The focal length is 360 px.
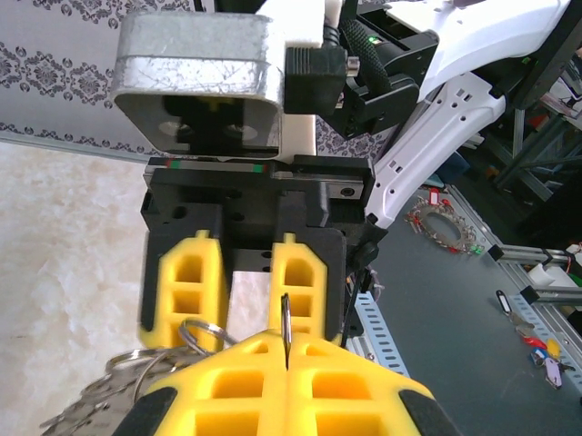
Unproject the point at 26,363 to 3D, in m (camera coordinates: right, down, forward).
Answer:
(-0.242, 0.134, 0.331)

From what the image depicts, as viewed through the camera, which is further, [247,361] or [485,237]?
[485,237]

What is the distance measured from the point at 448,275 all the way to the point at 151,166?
65.8cm

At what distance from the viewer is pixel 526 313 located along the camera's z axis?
680 millimetres

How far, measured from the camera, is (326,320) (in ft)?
0.406

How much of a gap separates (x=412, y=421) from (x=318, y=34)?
0.283ft

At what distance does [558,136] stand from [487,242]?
10.602 ft

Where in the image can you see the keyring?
[284, 313]

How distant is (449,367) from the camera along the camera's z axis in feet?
1.693

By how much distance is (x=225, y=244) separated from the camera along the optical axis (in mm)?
147

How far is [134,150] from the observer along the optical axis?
2.199 ft

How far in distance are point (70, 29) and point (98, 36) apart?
0.121ft

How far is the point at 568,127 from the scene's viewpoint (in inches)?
123.27

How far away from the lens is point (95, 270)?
42.5 cm

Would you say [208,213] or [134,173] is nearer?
[208,213]

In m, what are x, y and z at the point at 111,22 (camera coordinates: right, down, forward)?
(-0.256, -0.293, 0.521)

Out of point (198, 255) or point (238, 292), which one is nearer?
point (198, 255)

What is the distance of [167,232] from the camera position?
133mm
